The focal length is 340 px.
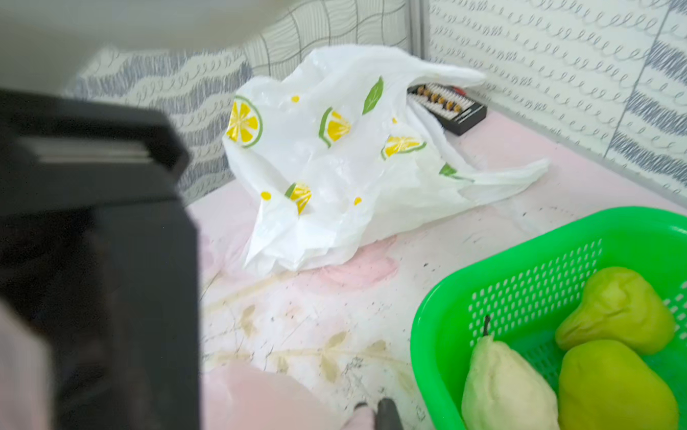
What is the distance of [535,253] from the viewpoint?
27.5cm

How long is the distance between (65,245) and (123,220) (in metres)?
0.012

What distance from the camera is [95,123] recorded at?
0.080 metres

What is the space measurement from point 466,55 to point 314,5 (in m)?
0.275

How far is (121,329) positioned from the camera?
0.065 meters

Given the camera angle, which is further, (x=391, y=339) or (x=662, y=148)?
(x=662, y=148)

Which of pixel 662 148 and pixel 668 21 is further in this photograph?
pixel 662 148

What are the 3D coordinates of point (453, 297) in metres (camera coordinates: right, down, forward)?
(0.090, 0.062, 0.267)

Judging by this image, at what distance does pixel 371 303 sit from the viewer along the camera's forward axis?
38.0cm

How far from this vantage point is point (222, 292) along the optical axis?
431mm

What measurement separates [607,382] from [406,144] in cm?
30.2

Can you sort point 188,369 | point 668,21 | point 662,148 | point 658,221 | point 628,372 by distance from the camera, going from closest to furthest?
point 188,369
point 628,372
point 658,221
point 668,21
point 662,148

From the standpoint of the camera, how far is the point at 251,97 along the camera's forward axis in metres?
0.483

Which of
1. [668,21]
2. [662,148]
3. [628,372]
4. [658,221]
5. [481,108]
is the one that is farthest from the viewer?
[481,108]

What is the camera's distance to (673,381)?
268 millimetres

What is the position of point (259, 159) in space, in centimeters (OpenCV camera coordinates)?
(-10.9, -6.8, 47.1)

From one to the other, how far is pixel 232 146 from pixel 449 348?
13.62 inches

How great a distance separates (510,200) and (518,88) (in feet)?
0.718

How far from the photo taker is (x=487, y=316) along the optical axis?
292 mm

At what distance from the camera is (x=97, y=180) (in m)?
0.073

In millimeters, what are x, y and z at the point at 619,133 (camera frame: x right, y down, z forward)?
(374, -102, 437)

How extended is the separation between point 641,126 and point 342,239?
0.402m
